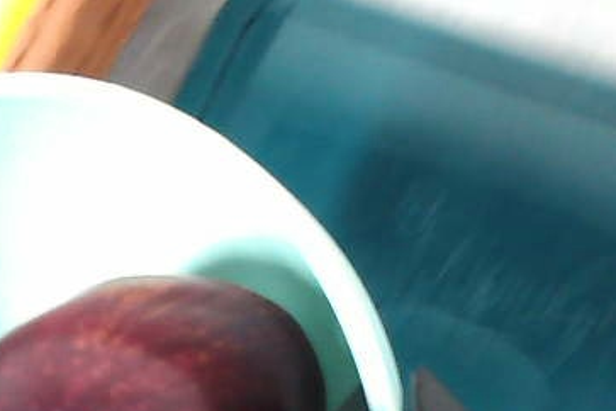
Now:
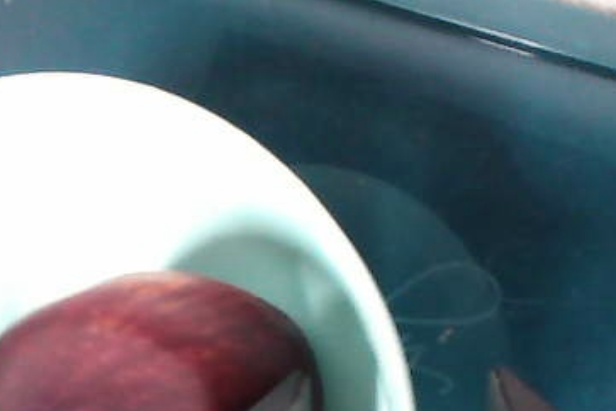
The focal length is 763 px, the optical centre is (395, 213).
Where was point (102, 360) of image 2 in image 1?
moved
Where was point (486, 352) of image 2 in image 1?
out of view
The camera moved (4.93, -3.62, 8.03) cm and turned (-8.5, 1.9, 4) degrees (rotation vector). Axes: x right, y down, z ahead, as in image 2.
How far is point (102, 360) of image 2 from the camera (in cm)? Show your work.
In image 1: it moved, so can't triangulate
Depth ≈ 11.2 cm
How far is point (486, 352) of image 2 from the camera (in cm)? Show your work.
In image 1: out of view, so can't triangulate
Depth ≈ 15.5 cm
